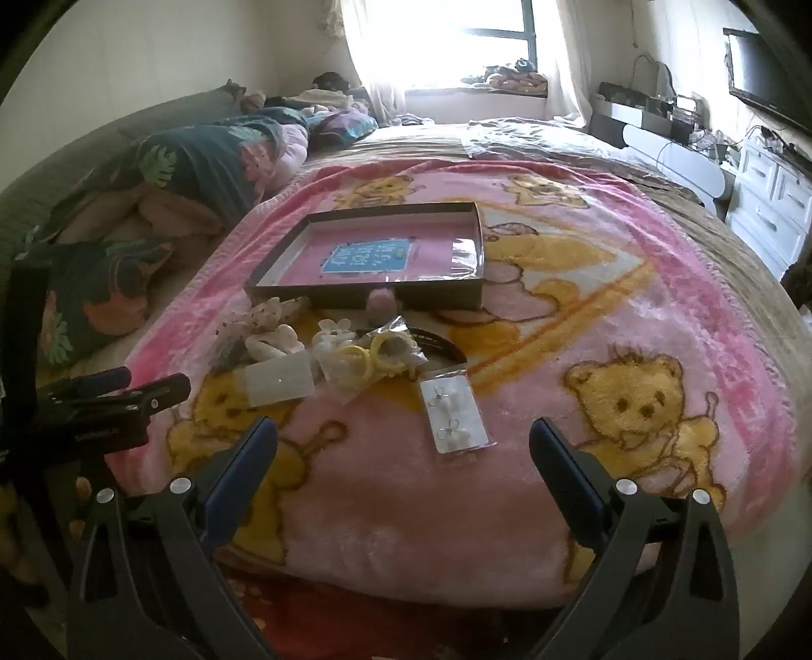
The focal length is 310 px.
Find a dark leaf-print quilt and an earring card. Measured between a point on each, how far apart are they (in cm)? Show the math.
Dark leaf-print quilt: at (203, 163), depth ~ 47.5 cm
Earring card: at (457, 414), depth ~ 22.9 cm
Difference across the image ~ 61.4 cm
Depth difference = 47.5 - 22.9 = 24.6 cm
Straight-line distance = sqrt(difference across the image**2 + depth difference**2) = sqrt(61.4**2 + 24.6**2) = 66.1 cm
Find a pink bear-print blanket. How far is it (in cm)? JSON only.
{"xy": [507, 498], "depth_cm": 19.0}
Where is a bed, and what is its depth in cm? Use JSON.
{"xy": [583, 137], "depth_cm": 112.3}
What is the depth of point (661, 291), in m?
0.322
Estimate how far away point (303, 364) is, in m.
0.265
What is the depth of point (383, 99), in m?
2.157
